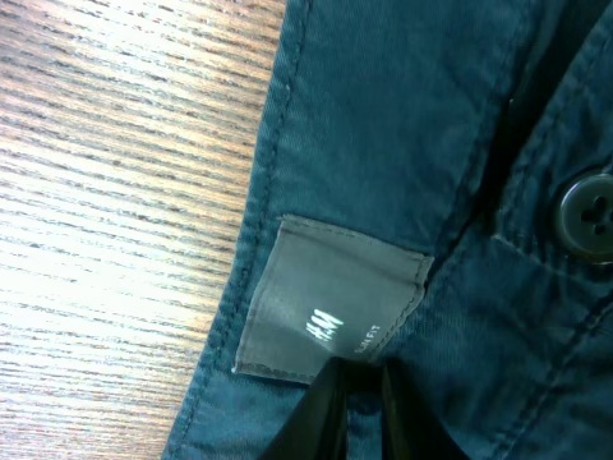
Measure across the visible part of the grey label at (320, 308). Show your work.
True size ≈ 3.2 cm
Opposite edges: (255, 290), (397, 331)
Size in pixels = √((397 − 255)² + (331 − 290)²) = 148 px
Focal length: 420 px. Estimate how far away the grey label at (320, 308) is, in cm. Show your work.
Distance = focal length × true size ÷ size in pixels = 420 × 3.2 ÷ 148 = 9.1 cm
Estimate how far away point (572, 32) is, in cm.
7.1
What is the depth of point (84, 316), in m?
0.088
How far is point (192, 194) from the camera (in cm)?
8.0
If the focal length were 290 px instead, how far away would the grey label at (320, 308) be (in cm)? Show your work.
Distance = focal length × true size ÷ size in pixels = 290 × 3.2 ÷ 148 = 6.3 cm
